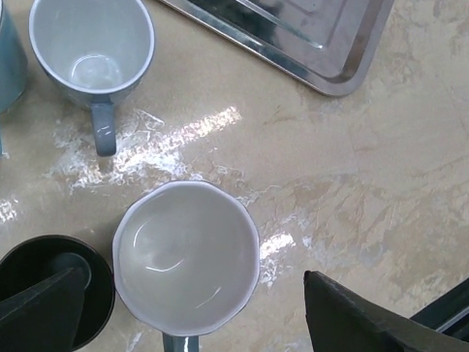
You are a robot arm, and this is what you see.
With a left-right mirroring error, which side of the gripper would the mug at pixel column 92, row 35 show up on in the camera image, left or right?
Right.
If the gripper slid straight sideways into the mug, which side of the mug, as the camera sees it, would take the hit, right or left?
Right.
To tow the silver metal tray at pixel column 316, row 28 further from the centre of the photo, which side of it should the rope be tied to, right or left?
Right.
